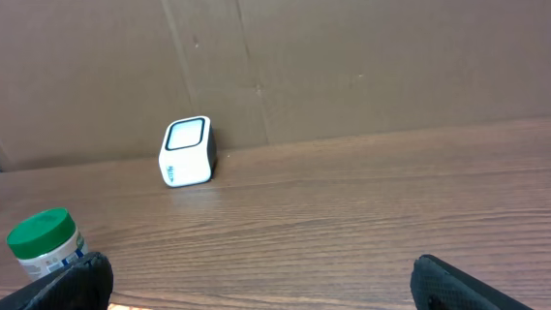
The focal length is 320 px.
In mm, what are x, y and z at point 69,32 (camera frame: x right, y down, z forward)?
(-435, -259, 640)

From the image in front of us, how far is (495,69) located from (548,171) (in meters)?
0.201

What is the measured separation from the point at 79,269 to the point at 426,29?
57.8 centimetres

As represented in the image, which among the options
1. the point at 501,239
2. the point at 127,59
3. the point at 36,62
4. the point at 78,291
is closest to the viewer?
the point at 78,291

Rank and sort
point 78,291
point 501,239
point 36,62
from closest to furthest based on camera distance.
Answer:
1. point 78,291
2. point 501,239
3. point 36,62

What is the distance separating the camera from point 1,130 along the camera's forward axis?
0.809 metres

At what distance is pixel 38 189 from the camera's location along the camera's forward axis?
0.684 metres

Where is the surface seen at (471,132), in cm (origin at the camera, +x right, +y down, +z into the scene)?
(33.2, -3.9, 54.3)

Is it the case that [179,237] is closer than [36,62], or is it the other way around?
[179,237]

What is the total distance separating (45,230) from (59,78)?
50.4 cm

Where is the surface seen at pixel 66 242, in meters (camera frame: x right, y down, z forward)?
(-0.240, 0.101, 0.349)

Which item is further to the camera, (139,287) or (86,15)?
(86,15)

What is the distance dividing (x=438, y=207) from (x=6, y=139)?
3.397ft

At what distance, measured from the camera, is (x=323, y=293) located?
305 mm

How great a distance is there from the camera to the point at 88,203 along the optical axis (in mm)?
574

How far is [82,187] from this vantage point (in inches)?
25.39

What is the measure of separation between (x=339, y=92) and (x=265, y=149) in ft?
0.595

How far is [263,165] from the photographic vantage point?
1.894 ft

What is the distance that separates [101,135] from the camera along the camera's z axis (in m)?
0.749

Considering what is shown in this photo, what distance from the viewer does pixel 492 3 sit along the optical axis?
48.5 cm

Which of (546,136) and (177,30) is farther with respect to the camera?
(177,30)

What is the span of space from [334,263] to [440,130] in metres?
0.365

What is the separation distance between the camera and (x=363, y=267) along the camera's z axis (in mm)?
324
